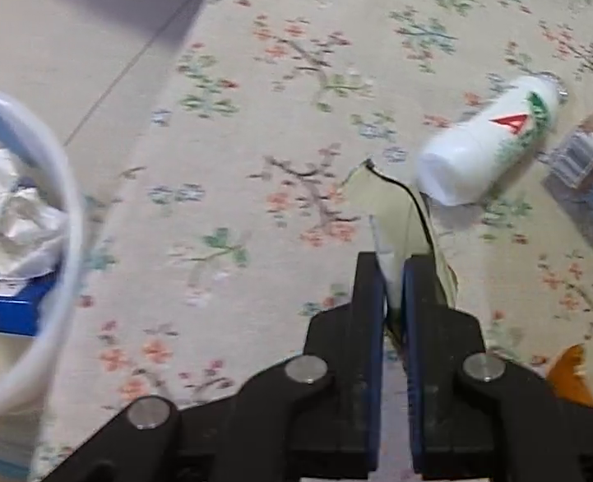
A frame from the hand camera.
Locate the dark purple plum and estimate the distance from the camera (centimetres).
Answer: I can't find the dark purple plum in this picture.
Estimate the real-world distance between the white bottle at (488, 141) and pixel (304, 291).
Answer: It comes to 11.4 cm.
